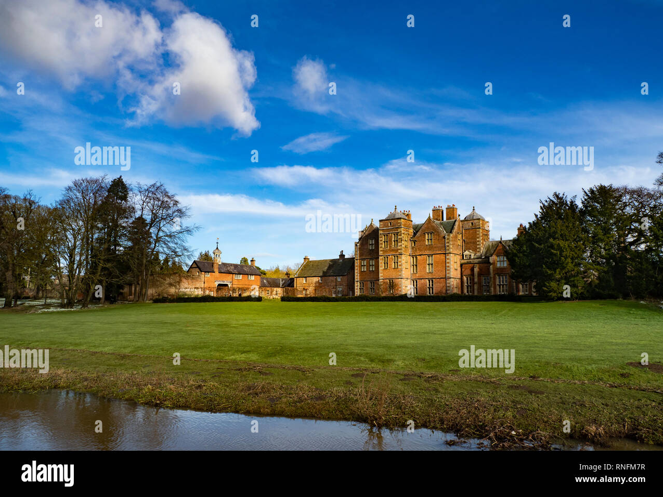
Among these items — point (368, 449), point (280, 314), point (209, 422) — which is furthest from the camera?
point (280, 314)

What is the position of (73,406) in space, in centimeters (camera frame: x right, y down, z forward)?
(-632, 388, 1065)

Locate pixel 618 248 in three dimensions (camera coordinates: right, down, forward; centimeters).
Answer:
(2951, 3, 4459)

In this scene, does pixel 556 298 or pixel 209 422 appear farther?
pixel 556 298

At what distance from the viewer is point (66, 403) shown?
36.2 ft

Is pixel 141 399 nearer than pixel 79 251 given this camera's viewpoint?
Yes

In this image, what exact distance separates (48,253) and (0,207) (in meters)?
8.12

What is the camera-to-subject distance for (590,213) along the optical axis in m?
44.9

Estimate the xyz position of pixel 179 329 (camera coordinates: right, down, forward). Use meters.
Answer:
(-8.87, 4.76, 25.41)

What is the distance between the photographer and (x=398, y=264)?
64708 millimetres

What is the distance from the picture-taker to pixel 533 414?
29.1 feet

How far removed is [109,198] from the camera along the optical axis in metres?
57.3

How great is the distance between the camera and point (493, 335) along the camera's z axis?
2070cm

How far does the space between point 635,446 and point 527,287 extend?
54871 mm

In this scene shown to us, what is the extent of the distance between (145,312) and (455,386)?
1578 inches

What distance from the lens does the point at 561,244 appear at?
139ft

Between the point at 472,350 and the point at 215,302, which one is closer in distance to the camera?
the point at 472,350

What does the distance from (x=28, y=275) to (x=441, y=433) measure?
206 ft

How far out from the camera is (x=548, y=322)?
95.3ft

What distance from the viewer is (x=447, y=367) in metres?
13.1

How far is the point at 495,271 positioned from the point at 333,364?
51358 millimetres

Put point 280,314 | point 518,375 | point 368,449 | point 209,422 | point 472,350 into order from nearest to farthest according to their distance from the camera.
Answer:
point 368,449 → point 209,422 → point 518,375 → point 472,350 → point 280,314

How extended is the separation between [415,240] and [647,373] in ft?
179
